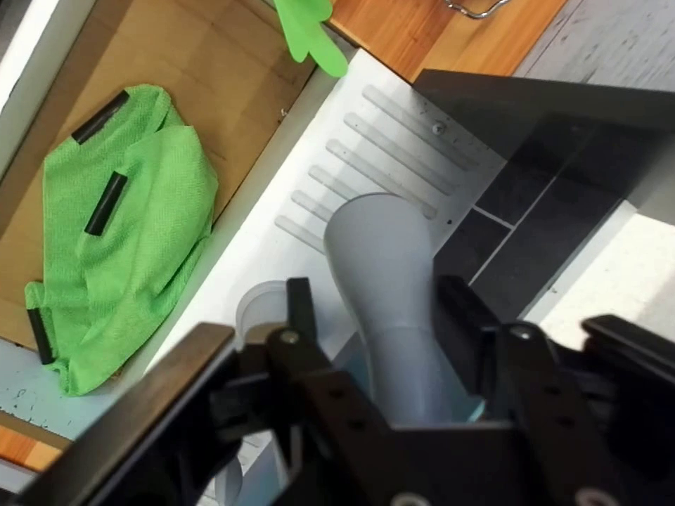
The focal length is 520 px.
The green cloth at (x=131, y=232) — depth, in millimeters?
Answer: Approximately 360 millimeters.
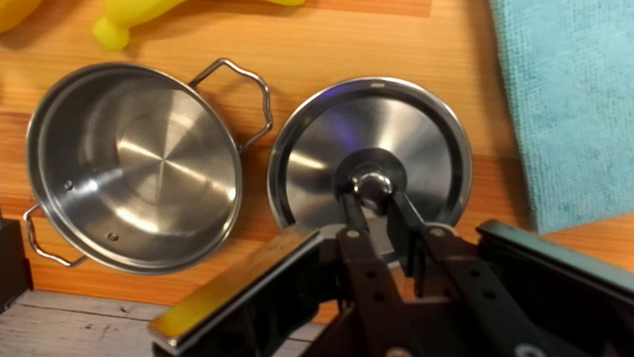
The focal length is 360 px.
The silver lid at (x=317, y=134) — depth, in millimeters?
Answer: Approximately 172 millimeters.
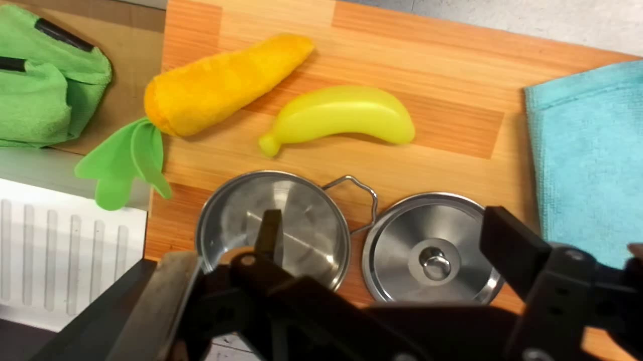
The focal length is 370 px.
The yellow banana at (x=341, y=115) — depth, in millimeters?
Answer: Approximately 224 millimeters.
